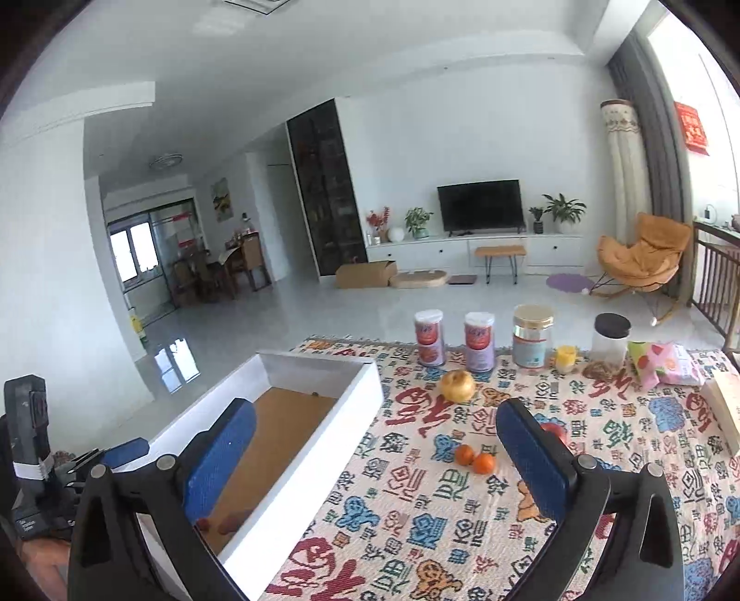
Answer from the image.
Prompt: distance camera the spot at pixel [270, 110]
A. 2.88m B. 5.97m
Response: A.

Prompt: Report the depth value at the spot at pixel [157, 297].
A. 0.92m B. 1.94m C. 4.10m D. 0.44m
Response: C.

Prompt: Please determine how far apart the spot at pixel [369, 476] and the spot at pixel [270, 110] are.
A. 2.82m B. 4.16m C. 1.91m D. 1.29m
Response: B.

